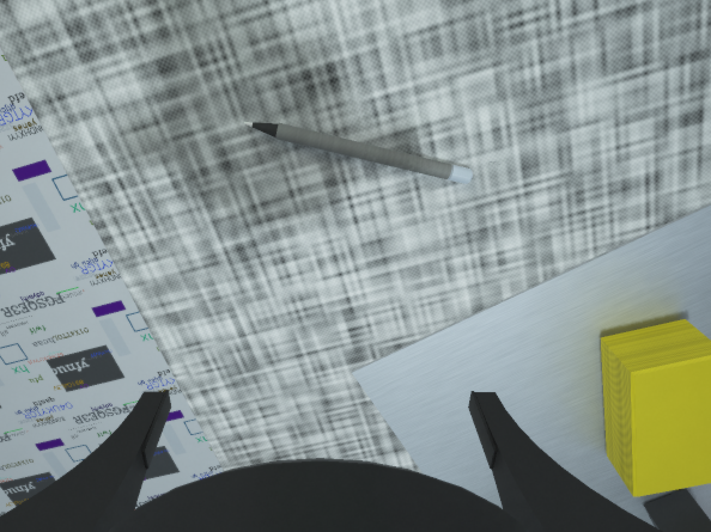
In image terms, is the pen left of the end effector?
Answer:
no
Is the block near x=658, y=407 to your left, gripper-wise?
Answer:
no
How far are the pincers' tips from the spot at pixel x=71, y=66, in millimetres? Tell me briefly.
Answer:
About 188 millimeters straight-line.
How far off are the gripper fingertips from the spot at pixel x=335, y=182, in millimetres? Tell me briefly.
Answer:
Close to 135 millimeters.
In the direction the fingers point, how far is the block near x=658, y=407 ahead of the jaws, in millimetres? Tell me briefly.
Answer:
Estimated 96 millimeters.
